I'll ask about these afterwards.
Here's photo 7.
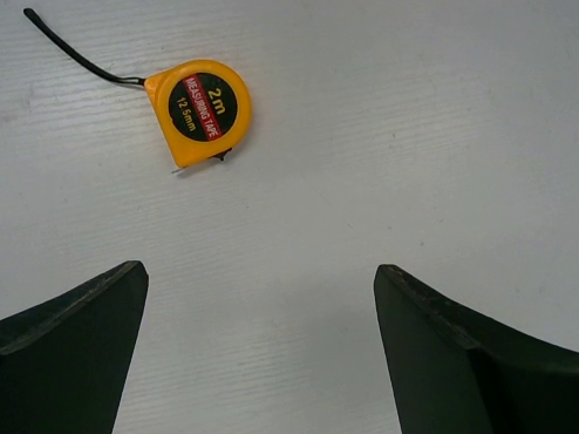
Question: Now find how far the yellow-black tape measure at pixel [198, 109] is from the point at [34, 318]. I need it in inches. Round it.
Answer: 8 in

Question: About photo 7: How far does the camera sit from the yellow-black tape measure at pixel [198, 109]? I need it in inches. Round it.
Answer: 10 in

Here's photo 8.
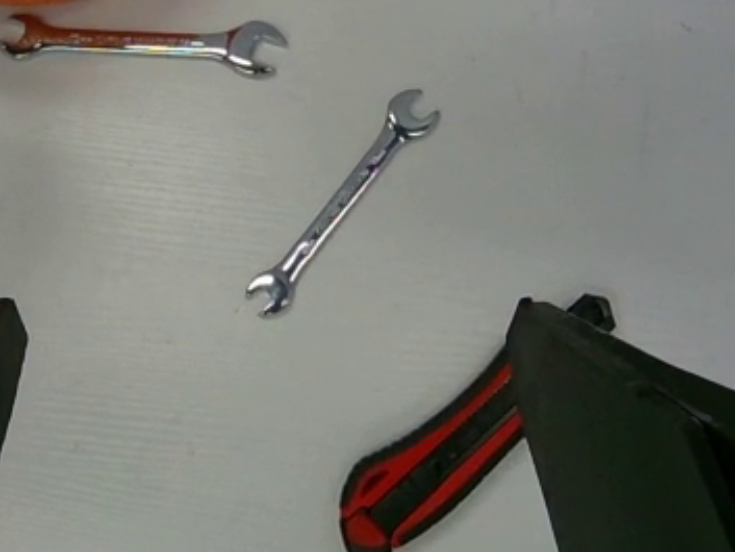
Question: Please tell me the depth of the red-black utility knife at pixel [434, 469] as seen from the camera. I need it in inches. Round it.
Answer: 15 in

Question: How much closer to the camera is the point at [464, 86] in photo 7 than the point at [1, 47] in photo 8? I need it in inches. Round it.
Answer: 4 in

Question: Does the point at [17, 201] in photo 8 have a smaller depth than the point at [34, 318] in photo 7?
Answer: no

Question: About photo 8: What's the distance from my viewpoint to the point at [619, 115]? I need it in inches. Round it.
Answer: 16 in

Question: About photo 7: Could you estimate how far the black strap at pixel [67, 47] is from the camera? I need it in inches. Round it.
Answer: 11 in

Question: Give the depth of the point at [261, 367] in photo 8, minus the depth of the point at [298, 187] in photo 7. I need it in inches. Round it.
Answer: 4 in

